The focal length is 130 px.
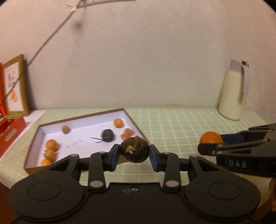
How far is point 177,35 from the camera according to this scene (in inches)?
17.31

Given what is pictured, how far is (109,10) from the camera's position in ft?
1.275

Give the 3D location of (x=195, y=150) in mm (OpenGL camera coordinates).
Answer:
(173, -98, -334)

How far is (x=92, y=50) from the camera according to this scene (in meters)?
0.479

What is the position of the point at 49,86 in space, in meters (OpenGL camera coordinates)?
(-0.451, 0.161, -0.549)

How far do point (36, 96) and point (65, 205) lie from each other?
0.772 m

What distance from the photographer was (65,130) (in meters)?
0.397

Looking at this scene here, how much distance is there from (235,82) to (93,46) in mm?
623

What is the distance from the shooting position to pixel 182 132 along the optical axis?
41.4 cm

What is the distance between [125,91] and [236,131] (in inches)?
20.09

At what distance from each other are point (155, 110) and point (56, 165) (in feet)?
1.648

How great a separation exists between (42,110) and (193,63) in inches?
32.08

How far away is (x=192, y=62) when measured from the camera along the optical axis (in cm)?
49.4

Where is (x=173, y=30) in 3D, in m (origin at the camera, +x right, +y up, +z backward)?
(0.157, 0.361, -0.431)

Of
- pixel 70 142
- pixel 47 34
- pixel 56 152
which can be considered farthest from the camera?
pixel 47 34

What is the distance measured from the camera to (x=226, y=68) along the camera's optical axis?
1.602ft

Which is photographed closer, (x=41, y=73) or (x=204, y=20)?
(x=204, y=20)

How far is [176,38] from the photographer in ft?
1.469

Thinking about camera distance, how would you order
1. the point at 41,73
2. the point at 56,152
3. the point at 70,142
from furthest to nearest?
the point at 41,73 > the point at 70,142 > the point at 56,152

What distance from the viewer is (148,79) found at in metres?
0.541

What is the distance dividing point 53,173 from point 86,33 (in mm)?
569

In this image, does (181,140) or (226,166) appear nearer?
(226,166)

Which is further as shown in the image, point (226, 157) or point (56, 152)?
point (56, 152)
